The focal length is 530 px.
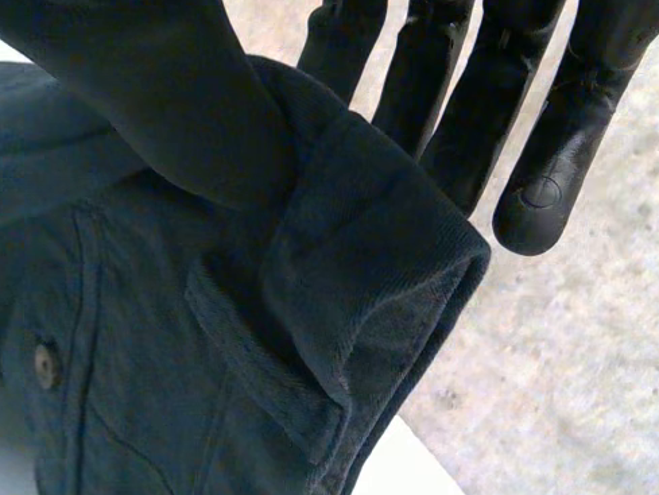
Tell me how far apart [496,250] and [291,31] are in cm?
44.3

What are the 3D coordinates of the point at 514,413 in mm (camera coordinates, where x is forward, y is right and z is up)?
(650, 230, -207)

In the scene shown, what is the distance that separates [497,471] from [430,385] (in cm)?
13.3

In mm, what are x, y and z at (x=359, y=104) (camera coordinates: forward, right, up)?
(748, 43, 202)

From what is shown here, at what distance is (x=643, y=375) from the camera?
23.16 inches

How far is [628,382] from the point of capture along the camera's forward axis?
595 millimetres

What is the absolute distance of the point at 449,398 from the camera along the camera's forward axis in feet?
2.247

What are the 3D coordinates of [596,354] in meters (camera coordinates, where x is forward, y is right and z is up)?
(0.610, 0.317, -0.126)

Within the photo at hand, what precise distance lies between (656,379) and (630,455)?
9.4 cm

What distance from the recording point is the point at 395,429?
67.9 centimetres

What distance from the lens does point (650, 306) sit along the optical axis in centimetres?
58.6

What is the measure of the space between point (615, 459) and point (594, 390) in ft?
0.267

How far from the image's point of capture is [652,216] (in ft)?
1.923

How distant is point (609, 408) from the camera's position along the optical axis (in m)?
0.603

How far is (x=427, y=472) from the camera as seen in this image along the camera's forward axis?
0.654 meters

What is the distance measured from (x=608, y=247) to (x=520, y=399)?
21.4 centimetres

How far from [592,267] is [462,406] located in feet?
0.782

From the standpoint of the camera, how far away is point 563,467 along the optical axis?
0.624 meters
